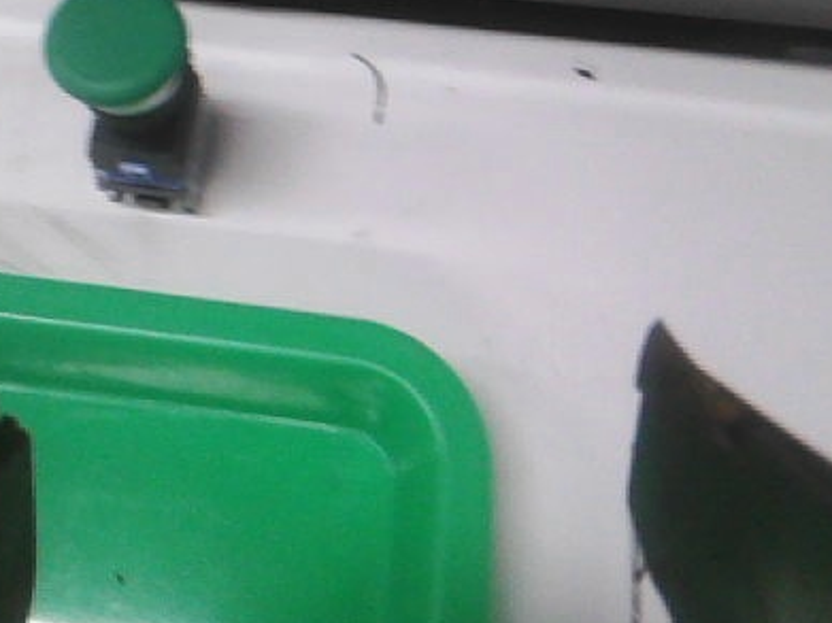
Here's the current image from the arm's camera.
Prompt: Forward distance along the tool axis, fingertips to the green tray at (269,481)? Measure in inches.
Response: Around 5.6 in to go.

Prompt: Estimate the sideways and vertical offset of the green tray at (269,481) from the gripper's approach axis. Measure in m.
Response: Move 0.013 m to the left and 0.113 m down.

